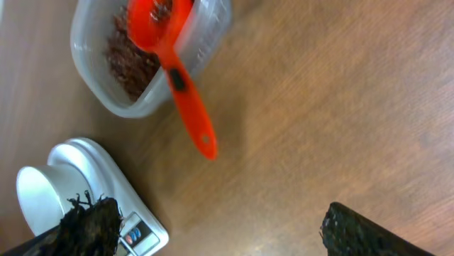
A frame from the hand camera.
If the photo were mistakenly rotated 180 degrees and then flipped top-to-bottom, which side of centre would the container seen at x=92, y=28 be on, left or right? right
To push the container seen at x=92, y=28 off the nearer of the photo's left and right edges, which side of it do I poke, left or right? right
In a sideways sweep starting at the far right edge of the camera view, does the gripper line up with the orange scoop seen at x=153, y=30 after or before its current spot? after
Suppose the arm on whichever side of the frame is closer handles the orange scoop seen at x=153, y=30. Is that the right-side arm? no
